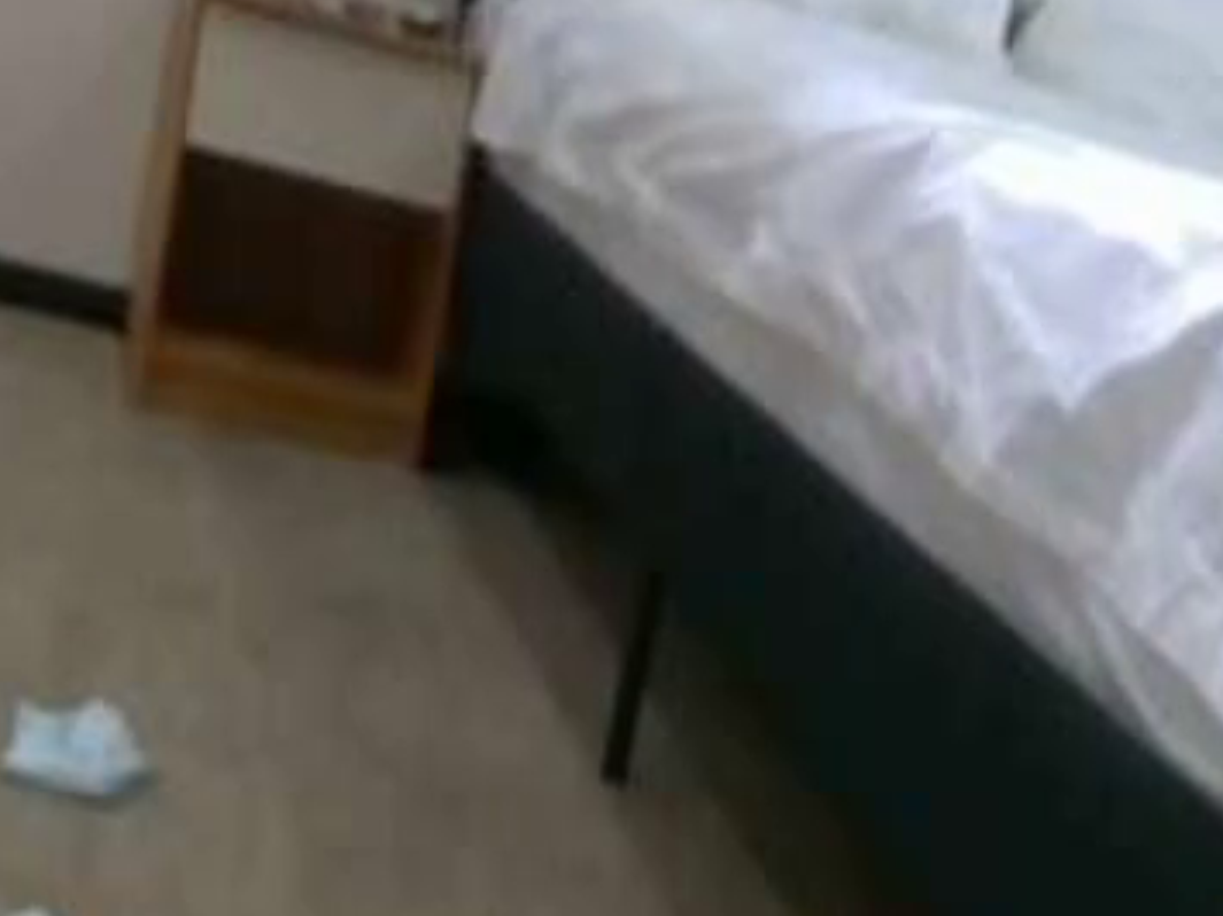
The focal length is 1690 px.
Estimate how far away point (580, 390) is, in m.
1.872
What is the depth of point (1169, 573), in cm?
90.0
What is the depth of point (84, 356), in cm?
234.6
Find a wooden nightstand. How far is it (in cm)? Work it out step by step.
Location: (315, 136)
Endpoints: (144, 186), (453, 240)
Size in pixels = √((453 − 144)² + (240 − 186)²) = 314 px
Physical size ≈ 41.9 cm
Depth = focal length × physical size ÷ size in pixels = 1690 × 41.9 ÷ 314 = 225.5 cm
